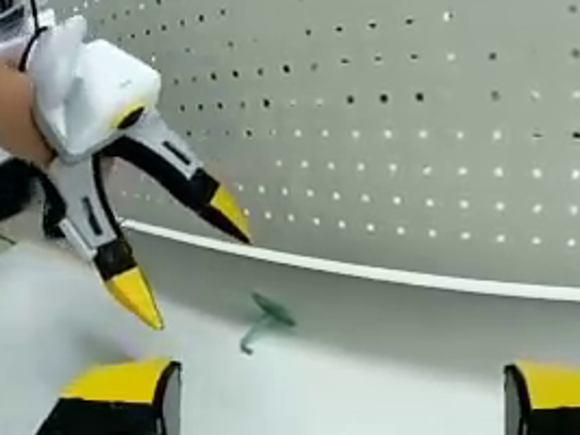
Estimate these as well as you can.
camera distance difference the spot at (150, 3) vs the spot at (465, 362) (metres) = 0.106
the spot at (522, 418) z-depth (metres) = 0.080
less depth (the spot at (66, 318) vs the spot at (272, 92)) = spot at (272, 92)
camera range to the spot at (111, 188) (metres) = 0.573
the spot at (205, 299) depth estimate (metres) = 0.408
